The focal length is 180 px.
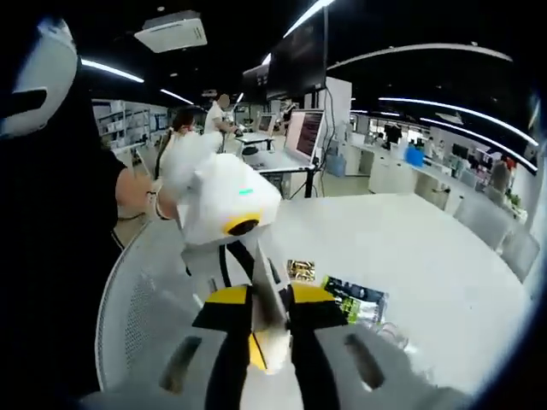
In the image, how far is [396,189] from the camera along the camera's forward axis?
2.253 m

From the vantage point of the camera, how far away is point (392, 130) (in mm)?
3287

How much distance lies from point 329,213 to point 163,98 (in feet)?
19.326

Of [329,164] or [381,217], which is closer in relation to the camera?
[381,217]

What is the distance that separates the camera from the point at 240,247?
15.5 centimetres

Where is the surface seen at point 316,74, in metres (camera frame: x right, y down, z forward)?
(0.143, -0.408, 0.447)

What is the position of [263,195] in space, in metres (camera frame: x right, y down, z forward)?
(-0.005, -0.005, 0.112)

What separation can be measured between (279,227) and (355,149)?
3.457 m

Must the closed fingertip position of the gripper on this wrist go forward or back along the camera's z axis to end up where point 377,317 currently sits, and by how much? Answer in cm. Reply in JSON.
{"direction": "forward", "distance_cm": 12.4}

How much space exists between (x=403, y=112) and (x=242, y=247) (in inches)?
240.02

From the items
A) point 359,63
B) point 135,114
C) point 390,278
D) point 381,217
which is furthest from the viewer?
point 135,114

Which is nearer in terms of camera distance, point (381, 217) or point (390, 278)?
point (390, 278)

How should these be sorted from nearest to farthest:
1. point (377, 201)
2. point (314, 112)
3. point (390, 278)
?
1. point (390, 278)
2. point (314, 112)
3. point (377, 201)

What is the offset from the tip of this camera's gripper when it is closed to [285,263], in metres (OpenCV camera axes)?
(0.021, 0.085, 0.277)

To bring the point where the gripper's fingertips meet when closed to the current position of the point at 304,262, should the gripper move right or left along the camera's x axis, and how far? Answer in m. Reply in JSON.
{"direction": "right", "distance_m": 0.068}

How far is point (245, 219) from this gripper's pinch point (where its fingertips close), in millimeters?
56

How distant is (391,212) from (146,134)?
585.2 centimetres

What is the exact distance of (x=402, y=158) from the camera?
218.9 cm

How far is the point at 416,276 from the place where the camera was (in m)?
0.329

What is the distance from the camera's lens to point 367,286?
0.329m

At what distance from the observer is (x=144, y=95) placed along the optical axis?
3578mm

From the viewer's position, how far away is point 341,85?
351.0 cm

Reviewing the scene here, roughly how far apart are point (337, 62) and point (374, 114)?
2527 millimetres

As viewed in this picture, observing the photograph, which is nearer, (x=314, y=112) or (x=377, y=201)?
(x=314, y=112)

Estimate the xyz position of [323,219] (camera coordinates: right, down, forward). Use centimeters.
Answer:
(17.8, 5.5, 59.5)

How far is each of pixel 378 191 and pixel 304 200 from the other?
8.292ft

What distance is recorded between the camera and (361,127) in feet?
15.256
